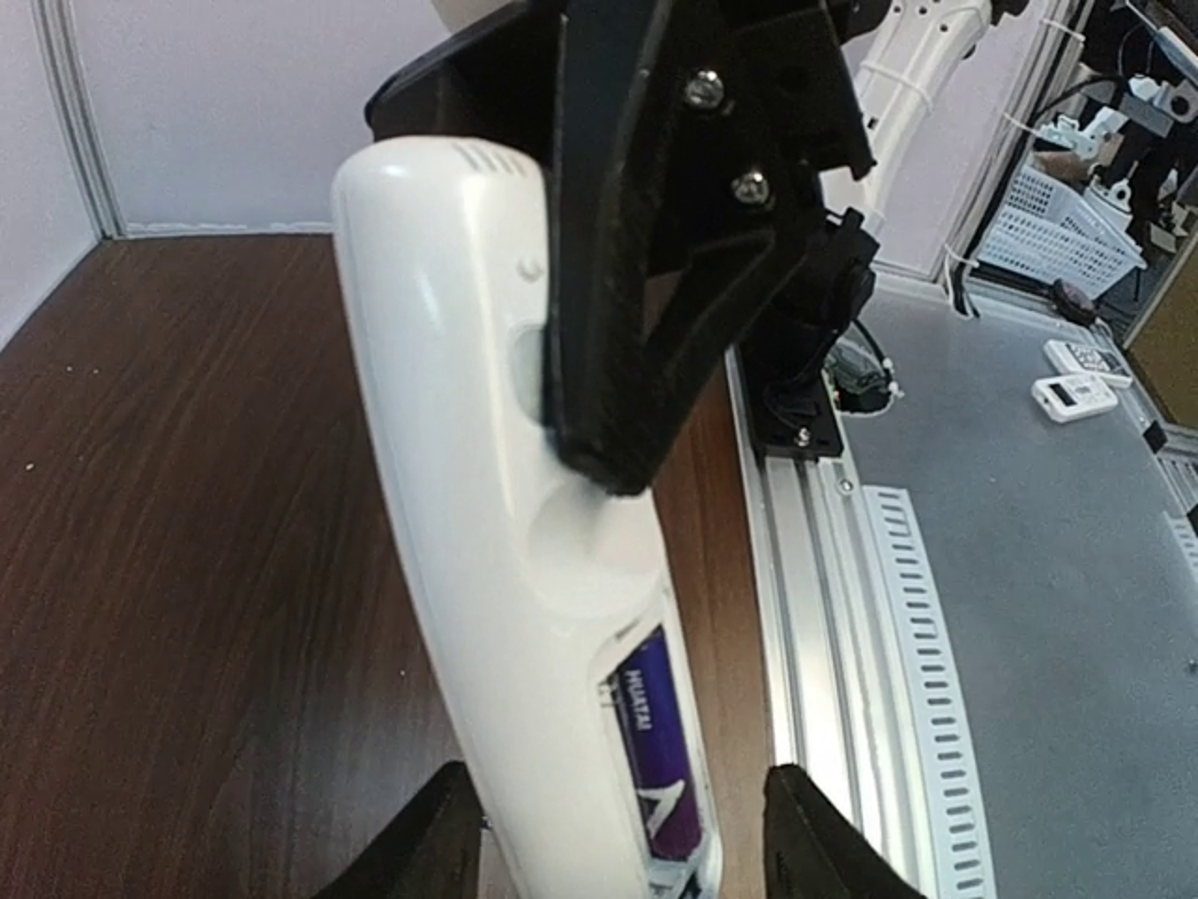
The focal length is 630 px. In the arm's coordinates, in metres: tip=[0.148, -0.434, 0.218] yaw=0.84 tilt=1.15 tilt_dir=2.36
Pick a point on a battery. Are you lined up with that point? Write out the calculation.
Battery: at (642, 682)
Spot straight below the gripper: (621, 795)
Gap right in the picture: about 0.001 m
Gap up in the picture: about 0.013 m
Picture right, in the arm's axes = (cos(yaw), sin(yaw)) = (cos(0.84), sin(0.84)) = (0.667, 0.745)
Picture up, in the arm's axes = (-sin(yaw), cos(yaw)) = (-0.745, 0.667)
Move = gap right * picture right + gap up * picture up = 0.001 * (0.667, 0.745) + 0.013 * (-0.745, 0.667) = (-0.009, 0.009) m
Goal = tip + move = (0.148, -0.434) + (-0.009, 0.009) = (0.139, -0.425) m
Length of the move = sqrt((-0.009)^2 + 0.009^2) = 0.013 m
Lined up (within 0.02 m)? 0.013 < 0.02, so yes
